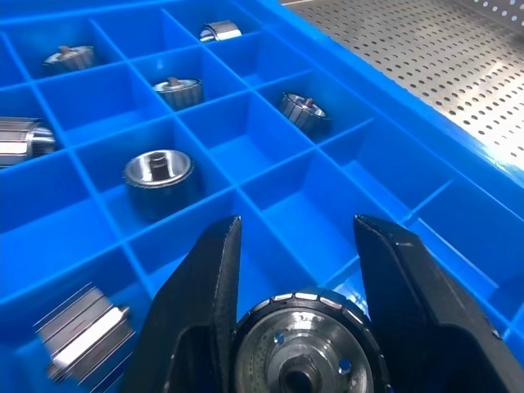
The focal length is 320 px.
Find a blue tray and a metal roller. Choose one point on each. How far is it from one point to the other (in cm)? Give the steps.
Blue tray: at (297, 219), depth ≈ 18.2 cm
Metal roller: at (300, 110), depth ≈ 20.2 cm
Difference across the image ≈ 6.7 cm
Depth difference = 20.2 - 18.2 = 2.0 cm
Distance = √(difference across the image² + depth difference²) = √(6.7² + 2.0²) = 7.0 cm
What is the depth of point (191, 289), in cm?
6.7
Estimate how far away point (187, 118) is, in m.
0.177
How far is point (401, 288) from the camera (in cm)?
6.9
